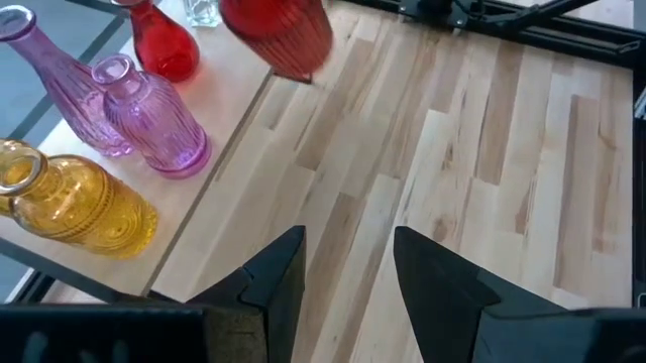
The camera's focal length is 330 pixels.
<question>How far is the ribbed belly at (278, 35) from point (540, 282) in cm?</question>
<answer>The ribbed belly at (278, 35) and point (540, 282) are 44.8 cm apart.</answer>
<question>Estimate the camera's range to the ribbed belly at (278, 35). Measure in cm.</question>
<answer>From the viewpoint of this photo, the ribbed belly at (278, 35) is 20.2 cm away.</answer>
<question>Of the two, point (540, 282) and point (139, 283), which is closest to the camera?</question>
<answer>Point (540, 282) and point (139, 283) differ in depth, and the closer of them is point (139, 283).</answer>
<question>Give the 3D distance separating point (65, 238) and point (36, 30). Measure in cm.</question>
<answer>The direct distance between point (65, 238) and point (36, 30) works out to 16.1 cm.</answer>
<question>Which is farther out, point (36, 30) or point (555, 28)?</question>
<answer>Seen from the camera, of point (36, 30) and point (555, 28) the further one is point (555, 28).</answer>
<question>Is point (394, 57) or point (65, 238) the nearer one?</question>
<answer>Checking point (394, 57) against point (65, 238), the one with less depth is point (65, 238).</answer>
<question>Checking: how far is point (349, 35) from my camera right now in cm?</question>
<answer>Point (349, 35) sits 61.8 cm from the camera.</answer>
